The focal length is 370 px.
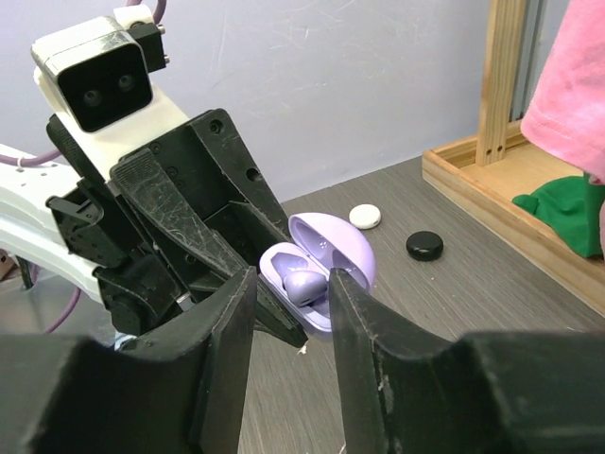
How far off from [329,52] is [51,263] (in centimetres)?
52.0

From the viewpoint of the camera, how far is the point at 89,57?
16.0 centimetres

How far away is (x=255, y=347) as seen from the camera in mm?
444

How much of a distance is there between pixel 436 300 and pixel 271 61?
0.45 metres

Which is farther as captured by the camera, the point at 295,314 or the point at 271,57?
the point at 271,57

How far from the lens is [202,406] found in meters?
0.07

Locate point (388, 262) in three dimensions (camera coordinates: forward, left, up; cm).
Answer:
(51.1, -12.5, -4.3)

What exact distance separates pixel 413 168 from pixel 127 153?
584 mm

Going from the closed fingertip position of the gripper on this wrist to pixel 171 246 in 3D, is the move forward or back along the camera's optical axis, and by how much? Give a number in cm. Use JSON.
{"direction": "forward", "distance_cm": 4.9}

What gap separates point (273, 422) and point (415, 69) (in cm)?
63.2

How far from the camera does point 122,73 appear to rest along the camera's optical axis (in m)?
0.18

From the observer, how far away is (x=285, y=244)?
0.546ft

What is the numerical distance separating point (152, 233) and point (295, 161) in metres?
0.55

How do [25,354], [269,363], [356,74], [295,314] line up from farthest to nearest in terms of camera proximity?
[356,74] > [269,363] > [295,314] > [25,354]

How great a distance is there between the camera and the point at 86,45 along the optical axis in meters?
0.16

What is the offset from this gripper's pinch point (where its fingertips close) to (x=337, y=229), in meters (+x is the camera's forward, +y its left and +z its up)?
(0.001, -0.019, 0.019)

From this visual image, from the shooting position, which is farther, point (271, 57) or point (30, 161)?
point (271, 57)

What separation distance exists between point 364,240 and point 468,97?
2.385ft

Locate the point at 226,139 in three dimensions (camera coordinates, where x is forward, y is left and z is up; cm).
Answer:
(19.8, 3.8, 4.9)

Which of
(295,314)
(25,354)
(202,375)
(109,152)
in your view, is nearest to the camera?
(25,354)

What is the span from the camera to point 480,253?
488mm

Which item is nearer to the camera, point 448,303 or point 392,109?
point 448,303

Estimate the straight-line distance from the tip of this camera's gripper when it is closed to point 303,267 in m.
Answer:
0.01

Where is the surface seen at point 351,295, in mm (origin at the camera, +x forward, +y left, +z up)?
(109, -16, -19)

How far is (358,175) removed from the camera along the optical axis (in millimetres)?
771

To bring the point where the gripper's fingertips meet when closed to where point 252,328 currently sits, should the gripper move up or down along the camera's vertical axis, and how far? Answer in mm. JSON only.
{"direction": "down", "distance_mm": 19}

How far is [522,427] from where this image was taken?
1.17 inches
